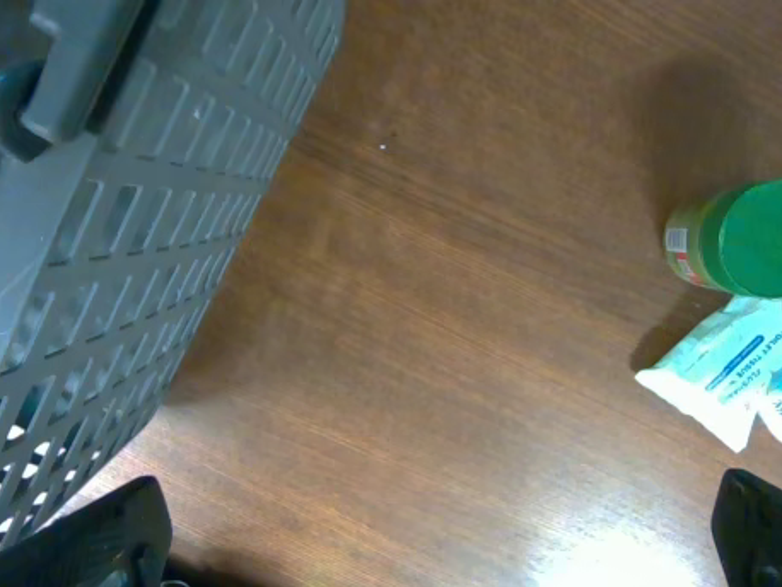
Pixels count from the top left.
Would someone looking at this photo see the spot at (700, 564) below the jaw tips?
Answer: Yes.
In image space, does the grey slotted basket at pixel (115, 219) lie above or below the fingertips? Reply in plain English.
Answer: In the photo, the grey slotted basket at pixel (115, 219) is above the fingertips.
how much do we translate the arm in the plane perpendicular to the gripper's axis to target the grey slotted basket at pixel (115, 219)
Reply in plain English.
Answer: 10.9 centimeters to the left and 1.9 centimeters up.
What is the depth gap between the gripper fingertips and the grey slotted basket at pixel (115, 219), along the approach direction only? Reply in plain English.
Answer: 10.5 centimeters in the pointing direction.
